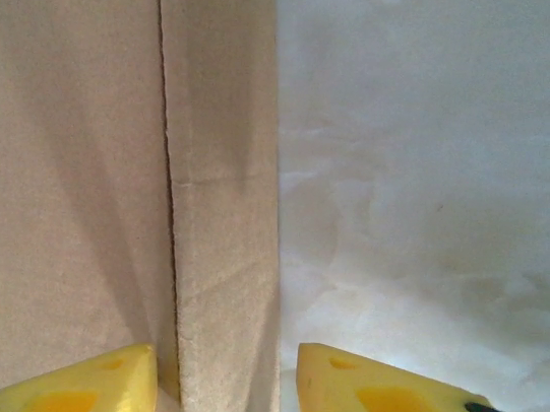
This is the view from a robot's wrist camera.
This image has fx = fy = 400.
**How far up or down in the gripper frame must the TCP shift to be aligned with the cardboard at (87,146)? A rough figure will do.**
up: 43 mm

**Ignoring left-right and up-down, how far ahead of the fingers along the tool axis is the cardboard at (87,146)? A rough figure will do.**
31 mm

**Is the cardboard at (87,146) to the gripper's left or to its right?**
left

